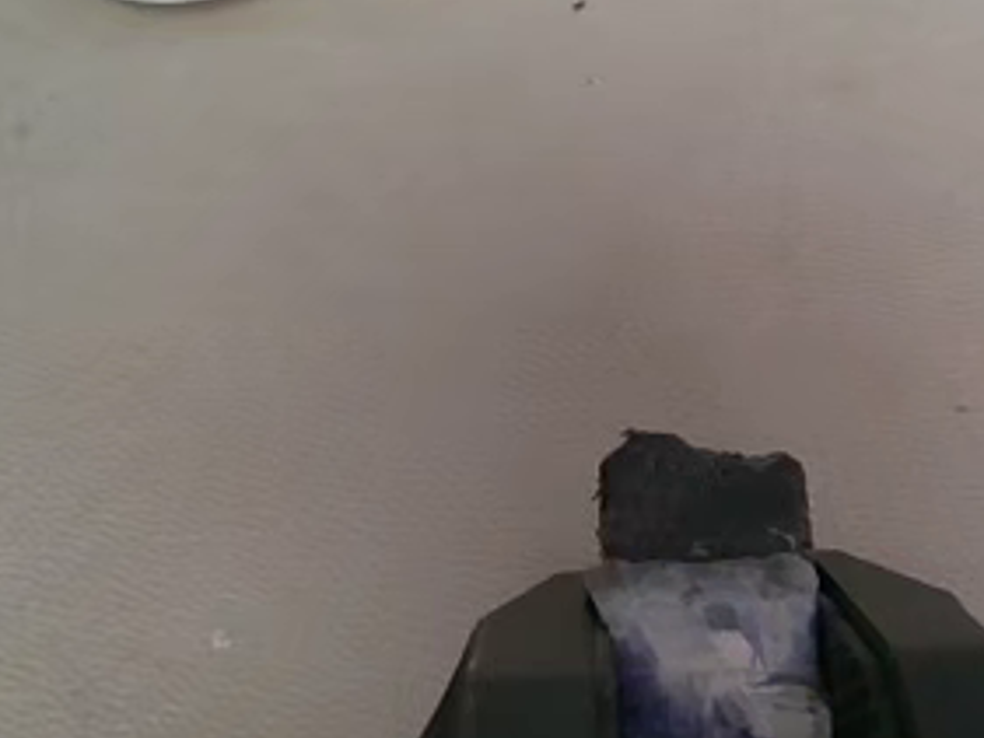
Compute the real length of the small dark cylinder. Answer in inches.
0.6in

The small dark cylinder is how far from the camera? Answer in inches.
3.7in

